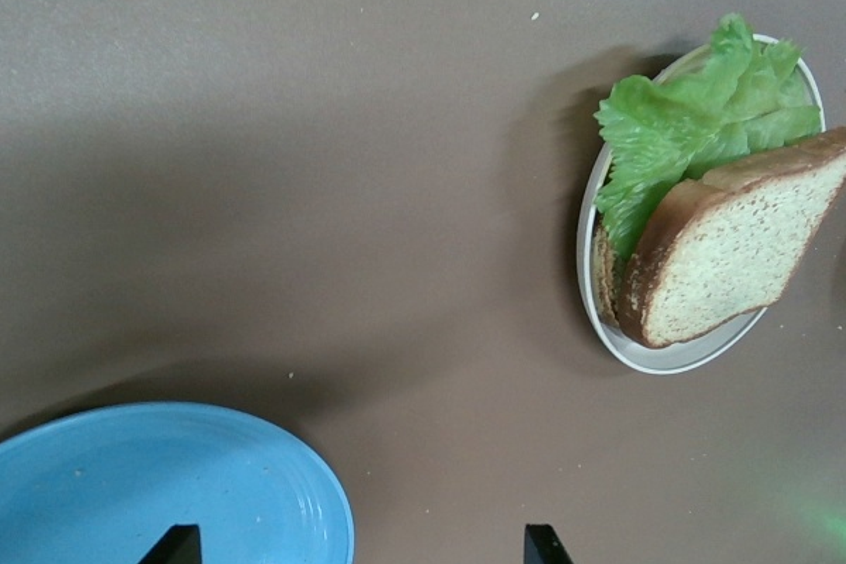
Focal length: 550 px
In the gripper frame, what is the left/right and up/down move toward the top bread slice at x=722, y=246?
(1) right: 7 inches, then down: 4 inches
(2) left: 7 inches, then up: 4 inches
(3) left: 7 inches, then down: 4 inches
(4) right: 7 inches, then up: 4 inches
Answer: 4
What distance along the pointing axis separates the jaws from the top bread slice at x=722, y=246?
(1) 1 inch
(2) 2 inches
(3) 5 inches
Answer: 3
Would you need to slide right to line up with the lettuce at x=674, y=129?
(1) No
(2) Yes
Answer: 2
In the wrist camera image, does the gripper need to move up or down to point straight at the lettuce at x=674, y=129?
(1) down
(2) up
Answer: 2
